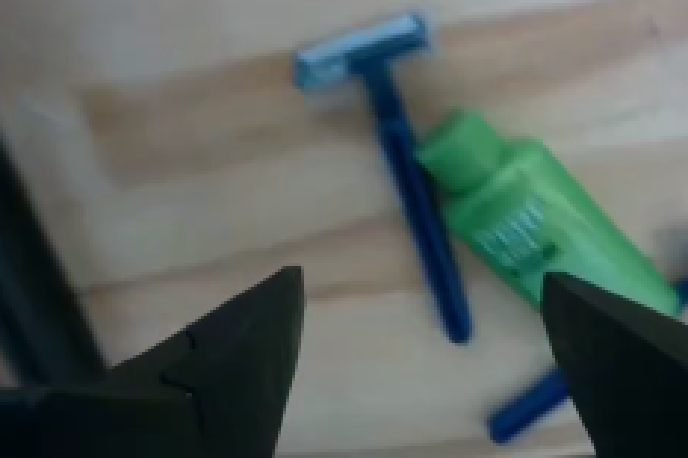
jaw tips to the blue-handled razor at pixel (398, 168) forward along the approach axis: 0.060 m.
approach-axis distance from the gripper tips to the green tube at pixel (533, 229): 0.045 m.
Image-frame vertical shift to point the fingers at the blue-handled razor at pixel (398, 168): Up.
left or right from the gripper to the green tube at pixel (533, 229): Right.
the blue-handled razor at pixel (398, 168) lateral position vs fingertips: 0.004 m to the left.
